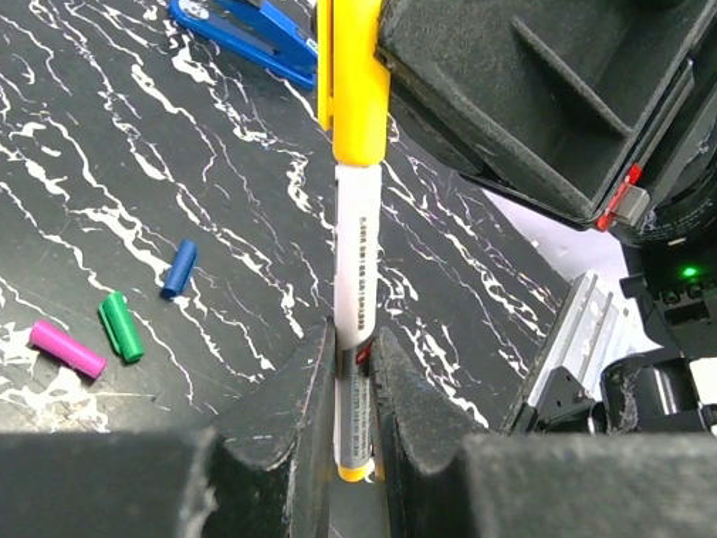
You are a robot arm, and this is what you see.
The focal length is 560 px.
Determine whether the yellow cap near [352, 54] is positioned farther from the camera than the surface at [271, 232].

nope

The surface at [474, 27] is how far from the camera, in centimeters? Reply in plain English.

From the lens, the surface at [474, 27] is about 11.0 centimeters away.

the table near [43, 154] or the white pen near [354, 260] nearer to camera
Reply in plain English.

Comparing the table near [43, 154] and the white pen near [354, 260], the smaller distance from the camera belongs to the white pen.

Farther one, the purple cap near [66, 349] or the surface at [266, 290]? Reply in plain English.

Given the purple cap near [66, 349] and the surface at [266, 290], the farther one from the lens is the surface at [266, 290].

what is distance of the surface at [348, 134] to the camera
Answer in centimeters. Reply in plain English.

The surface at [348, 134] sits 11.3 centimeters from the camera.

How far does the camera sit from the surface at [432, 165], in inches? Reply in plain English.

The camera is separated from the surface at [432, 165] by 24.6 inches.

